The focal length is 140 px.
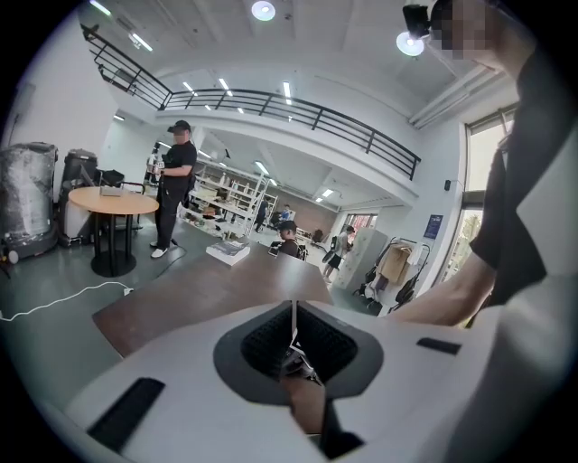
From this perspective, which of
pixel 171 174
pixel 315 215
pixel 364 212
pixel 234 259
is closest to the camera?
pixel 234 259

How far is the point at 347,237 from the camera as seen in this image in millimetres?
3647

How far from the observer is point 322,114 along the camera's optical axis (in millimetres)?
2430

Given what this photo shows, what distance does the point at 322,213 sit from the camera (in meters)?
4.962

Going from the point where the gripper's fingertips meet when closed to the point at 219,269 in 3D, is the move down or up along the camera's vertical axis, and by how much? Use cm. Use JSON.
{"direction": "down", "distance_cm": 13.0}

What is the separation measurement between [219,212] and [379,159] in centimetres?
413.0

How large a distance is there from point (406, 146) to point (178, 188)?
14.895ft

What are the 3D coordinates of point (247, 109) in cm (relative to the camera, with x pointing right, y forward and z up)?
(-107.1, 255.6, 300.1)

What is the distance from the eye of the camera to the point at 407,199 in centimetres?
236.0

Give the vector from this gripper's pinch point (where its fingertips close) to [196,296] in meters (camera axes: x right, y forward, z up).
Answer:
(-0.352, 0.297, -0.173)

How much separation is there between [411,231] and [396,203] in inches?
38.16

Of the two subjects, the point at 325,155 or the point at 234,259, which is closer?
the point at 234,259

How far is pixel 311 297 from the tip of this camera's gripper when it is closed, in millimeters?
702

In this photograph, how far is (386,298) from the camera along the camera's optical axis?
2144mm

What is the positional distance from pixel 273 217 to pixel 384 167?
376.7 cm

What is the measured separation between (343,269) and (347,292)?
734 millimetres

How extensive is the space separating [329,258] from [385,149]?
310.7cm

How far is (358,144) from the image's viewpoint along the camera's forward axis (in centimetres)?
246.3

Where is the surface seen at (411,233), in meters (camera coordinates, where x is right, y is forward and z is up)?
(2.399, 2.233, -0.008)

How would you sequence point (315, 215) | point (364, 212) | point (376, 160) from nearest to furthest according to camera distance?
1. point (376, 160)
2. point (364, 212)
3. point (315, 215)

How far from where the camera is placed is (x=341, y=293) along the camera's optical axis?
9.883ft

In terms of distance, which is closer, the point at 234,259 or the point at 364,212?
the point at 234,259

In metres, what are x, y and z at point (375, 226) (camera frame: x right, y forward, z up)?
(2.434, 3.634, 0.201)

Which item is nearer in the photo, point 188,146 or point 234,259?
point 234,259

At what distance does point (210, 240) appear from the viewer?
9.077 feet

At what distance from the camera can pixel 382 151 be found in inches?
96.96

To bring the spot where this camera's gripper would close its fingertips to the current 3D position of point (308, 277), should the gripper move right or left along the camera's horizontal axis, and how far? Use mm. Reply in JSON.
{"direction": "right", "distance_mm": 116}
